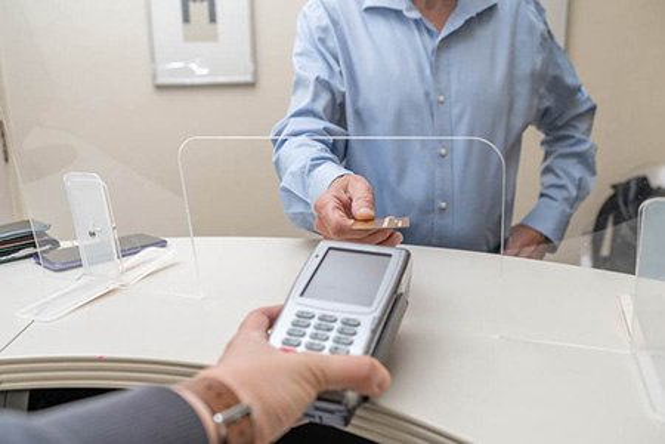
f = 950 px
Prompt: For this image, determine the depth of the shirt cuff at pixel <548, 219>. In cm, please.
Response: 138

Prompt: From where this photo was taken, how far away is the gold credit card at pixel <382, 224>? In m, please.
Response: 1.13

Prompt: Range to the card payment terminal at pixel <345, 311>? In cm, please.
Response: 94

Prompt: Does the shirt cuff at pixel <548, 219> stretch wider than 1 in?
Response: Yes.

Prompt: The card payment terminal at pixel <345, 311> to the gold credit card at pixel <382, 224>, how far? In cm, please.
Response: 21

